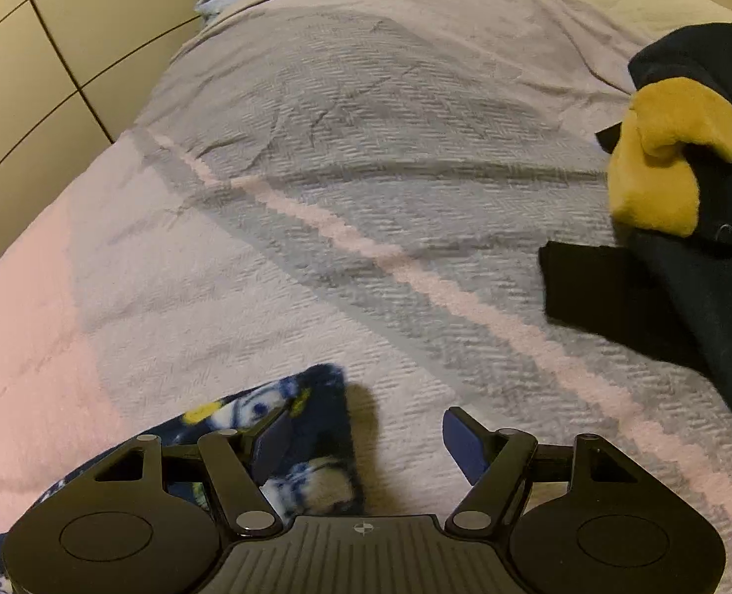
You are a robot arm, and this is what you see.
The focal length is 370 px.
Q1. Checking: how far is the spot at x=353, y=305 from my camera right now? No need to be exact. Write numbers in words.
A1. Twenty-seven centimetres.

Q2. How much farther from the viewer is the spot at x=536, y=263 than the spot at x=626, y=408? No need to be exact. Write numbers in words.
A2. Seven centimetres.

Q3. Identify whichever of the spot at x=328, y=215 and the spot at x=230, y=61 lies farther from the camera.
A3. The spot at x=230, y=61.

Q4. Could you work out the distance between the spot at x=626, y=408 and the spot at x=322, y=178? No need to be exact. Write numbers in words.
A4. Thirty-three centimetres.

